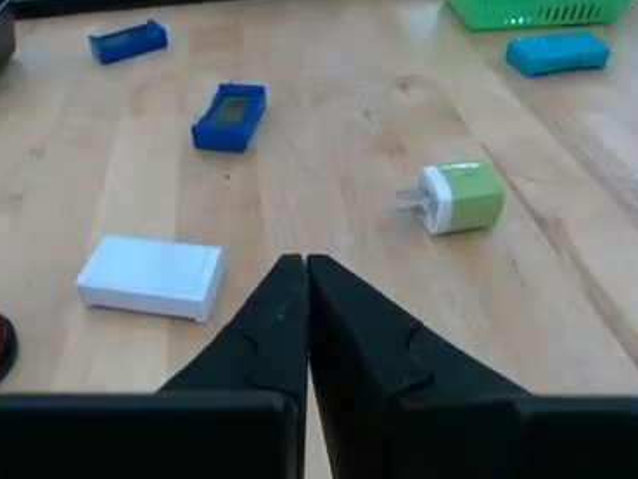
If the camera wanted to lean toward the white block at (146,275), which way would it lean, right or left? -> Left
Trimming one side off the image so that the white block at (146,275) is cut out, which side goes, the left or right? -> Left
